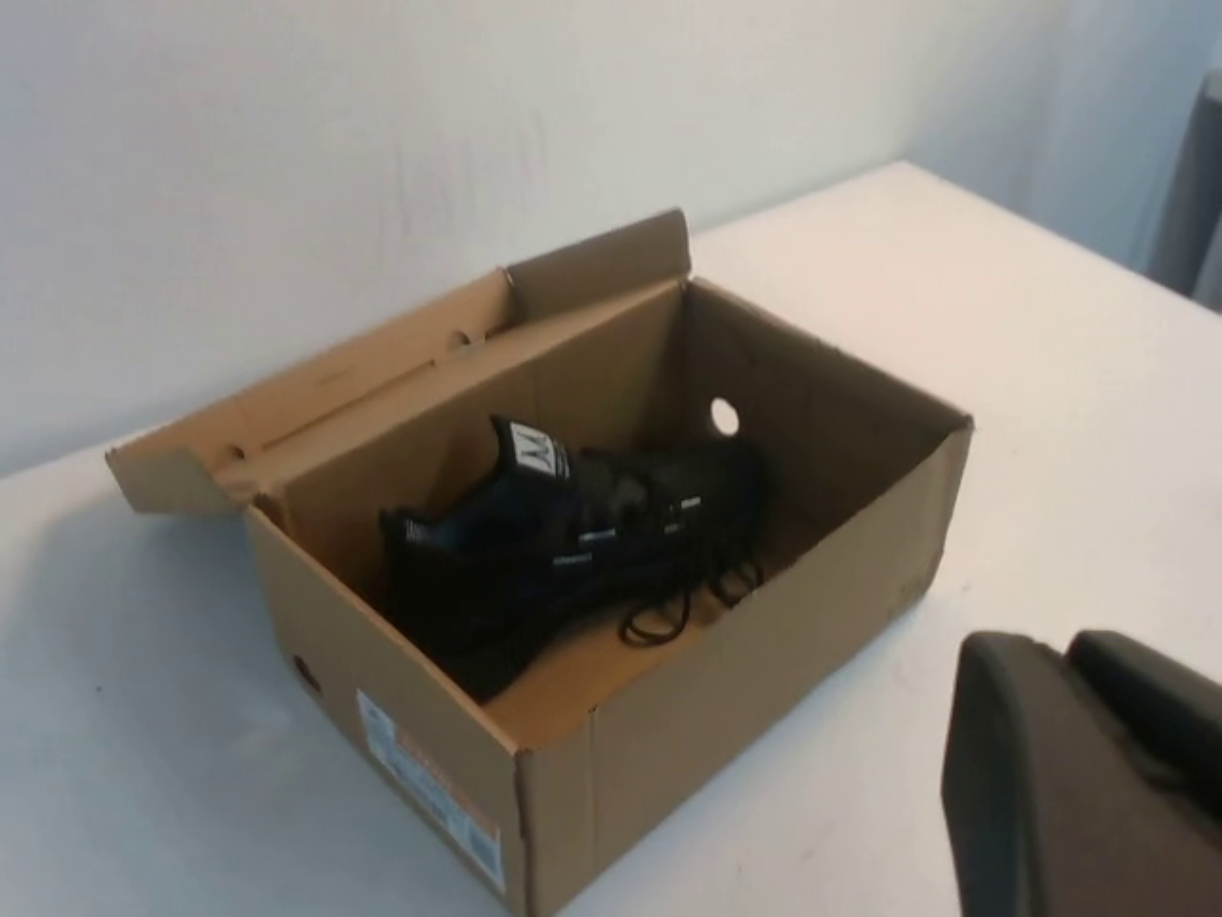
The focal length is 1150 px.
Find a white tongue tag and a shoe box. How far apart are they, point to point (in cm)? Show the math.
White tongue tag: at (537, 453), depth: about 61.1 cm
Shoe box: at (592, 342), depth: about 68.4 cm
Difference in the image plane: about 7.3 cm
Depth difference = 68.4 - 61.1 = 7.3 cm
Total distance = sqrt(difference in the image plane^2 + depth difference^2) = sqrt(7.3^2 + 7.3^2) = 10.3 cm
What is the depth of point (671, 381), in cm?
74.7
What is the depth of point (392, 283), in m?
0.856
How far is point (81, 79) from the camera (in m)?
0.652
